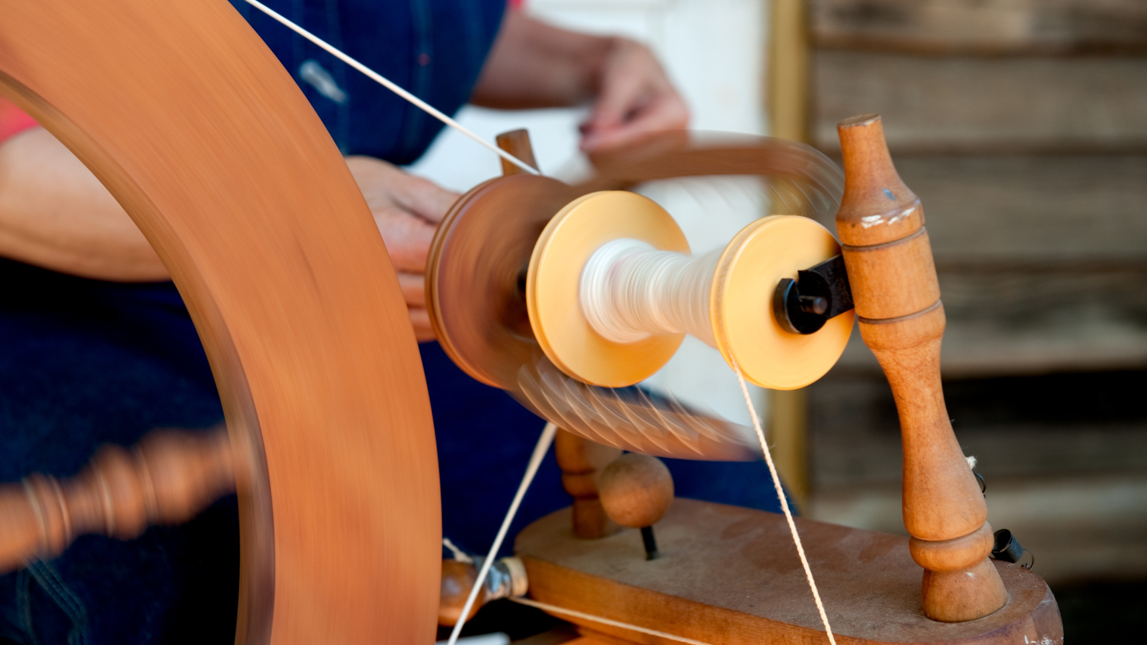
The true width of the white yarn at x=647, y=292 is 47 mm.
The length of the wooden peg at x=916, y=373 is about 245 mm.
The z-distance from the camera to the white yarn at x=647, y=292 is 628 mm.
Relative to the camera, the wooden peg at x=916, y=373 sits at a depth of 607 mm.
